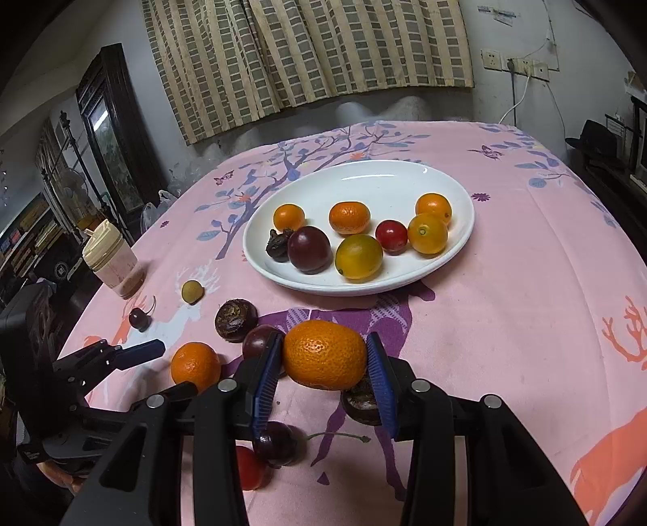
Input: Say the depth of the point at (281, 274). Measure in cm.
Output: 23.8 cm
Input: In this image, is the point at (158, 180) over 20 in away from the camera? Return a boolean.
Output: true
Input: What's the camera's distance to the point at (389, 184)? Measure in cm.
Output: 32.2 cm
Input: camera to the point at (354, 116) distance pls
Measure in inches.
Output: 36.2 in
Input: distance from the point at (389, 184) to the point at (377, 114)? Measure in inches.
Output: 31.9 in
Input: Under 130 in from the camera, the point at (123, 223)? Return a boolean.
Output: true
